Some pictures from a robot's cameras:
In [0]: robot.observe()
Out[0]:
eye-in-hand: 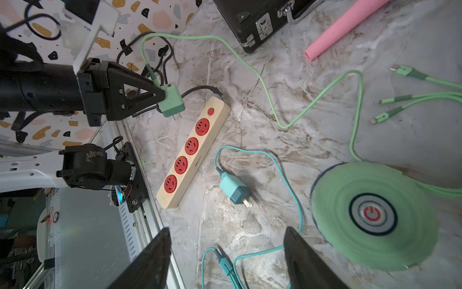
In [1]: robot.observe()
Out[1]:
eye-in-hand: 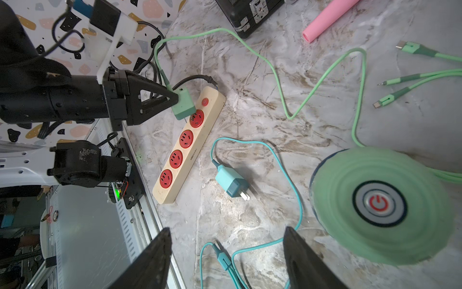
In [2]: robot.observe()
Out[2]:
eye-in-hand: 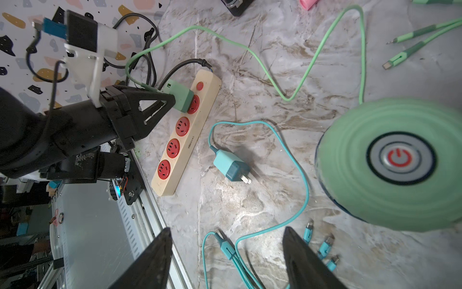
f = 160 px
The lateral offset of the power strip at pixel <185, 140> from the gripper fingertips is 83 millimeters to the left.
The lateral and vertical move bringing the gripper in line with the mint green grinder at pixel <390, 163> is 94 millimeters to the right and 36 millimeters up.
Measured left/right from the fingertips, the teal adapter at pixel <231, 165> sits 4 millimeters to the right.
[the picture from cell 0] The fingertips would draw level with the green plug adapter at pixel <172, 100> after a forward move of 220 millimeters.
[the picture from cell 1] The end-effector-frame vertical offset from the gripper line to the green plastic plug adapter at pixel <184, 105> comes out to 14 millimeters up.
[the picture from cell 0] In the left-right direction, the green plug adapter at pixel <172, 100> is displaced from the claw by 99 millimeters to the left.
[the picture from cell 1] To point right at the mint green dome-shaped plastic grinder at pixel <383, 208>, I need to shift 106 millimeters to the right and 1 millimeter up.
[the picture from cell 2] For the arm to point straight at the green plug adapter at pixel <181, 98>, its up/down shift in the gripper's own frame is 25 millimeters up.
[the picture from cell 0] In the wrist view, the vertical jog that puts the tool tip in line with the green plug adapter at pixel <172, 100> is 24 millimeters up.
